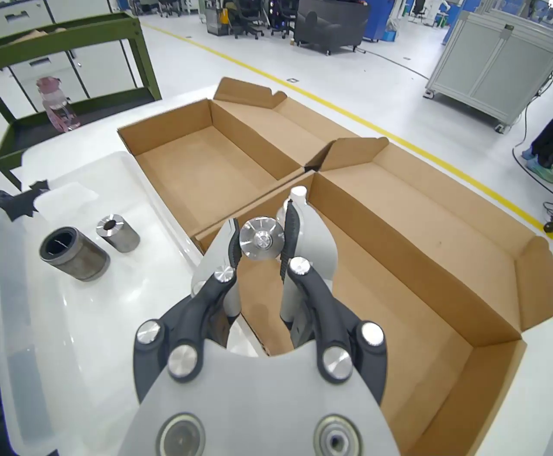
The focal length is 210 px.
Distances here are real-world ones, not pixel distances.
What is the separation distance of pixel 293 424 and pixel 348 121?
1.932 metres

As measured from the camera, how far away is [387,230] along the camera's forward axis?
0.894ft

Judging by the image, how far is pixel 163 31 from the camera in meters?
3.429

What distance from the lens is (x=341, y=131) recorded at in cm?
50.1

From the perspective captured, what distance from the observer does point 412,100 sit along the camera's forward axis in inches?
76.97

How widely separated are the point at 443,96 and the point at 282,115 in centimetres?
261.6

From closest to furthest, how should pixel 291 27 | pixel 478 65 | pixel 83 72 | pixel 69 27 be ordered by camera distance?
pixel 69 27, pixel 83 72, pixel 478 65, pixel 291 27

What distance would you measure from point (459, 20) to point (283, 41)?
2.370 m

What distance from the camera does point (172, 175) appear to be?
16.26 inches

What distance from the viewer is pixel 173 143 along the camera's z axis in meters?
0.473

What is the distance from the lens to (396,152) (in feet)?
1.412

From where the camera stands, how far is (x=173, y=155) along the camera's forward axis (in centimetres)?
44.9

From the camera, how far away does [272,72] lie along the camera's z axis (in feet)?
7.369

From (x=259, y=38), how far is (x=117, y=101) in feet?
10.575

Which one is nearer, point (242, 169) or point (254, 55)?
point (242, 169)

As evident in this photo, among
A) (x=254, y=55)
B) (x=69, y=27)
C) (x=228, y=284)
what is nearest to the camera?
(x=228, y=284)

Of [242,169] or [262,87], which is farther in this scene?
[262,87]

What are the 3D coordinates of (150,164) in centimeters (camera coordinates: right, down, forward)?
(-25.4, -11.5, 43.1)

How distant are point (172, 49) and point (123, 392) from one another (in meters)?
3.810

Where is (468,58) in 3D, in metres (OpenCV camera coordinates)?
(1.773, -1.424, 1.604)

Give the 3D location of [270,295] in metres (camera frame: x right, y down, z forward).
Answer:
(0.001, 0.104, 0.279)

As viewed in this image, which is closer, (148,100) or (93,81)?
(148,100)

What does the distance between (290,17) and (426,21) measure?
3613mm
